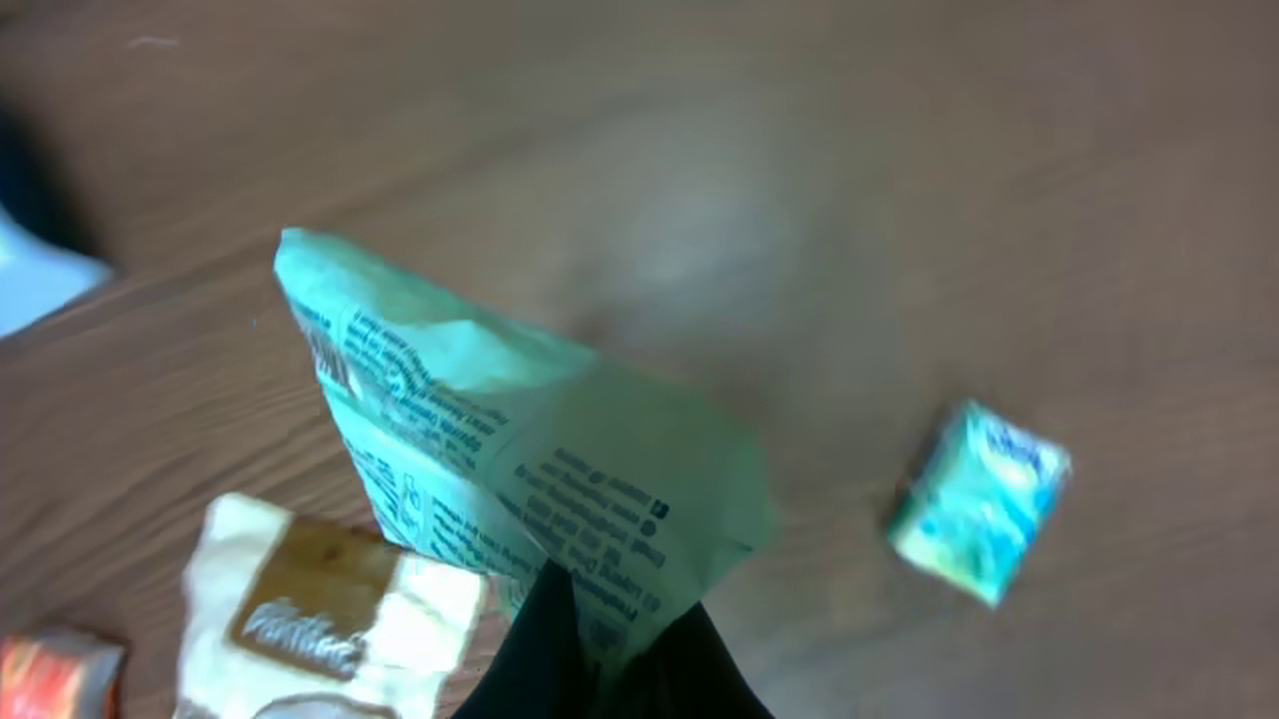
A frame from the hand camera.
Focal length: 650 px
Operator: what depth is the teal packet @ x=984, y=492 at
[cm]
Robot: 28.4
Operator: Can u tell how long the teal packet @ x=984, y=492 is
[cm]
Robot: 7.4
